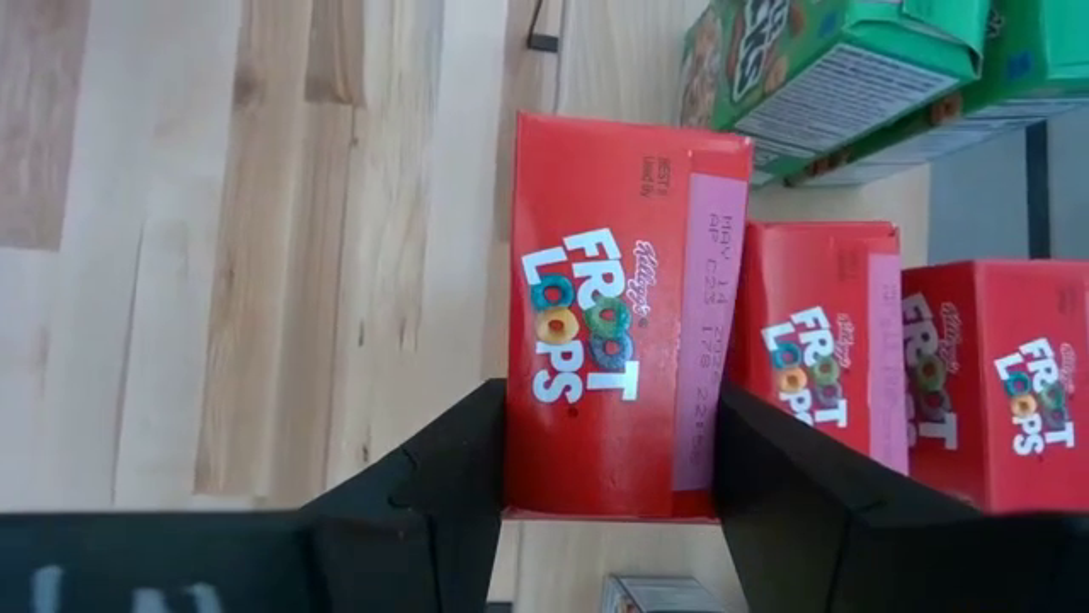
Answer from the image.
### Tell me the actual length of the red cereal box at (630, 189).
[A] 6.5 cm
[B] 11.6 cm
[A]

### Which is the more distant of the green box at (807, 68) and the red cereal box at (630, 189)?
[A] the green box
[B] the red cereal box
[A]

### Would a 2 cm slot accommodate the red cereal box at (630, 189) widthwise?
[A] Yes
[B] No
[B]

